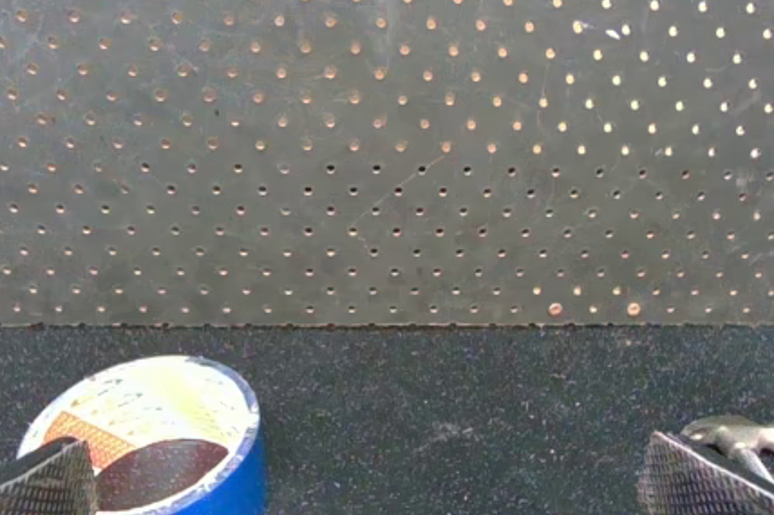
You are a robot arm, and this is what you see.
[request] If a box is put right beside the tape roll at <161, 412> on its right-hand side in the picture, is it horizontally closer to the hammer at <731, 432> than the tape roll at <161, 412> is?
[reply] Yes
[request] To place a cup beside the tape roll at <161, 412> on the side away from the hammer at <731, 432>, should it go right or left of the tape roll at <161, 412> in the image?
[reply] Left
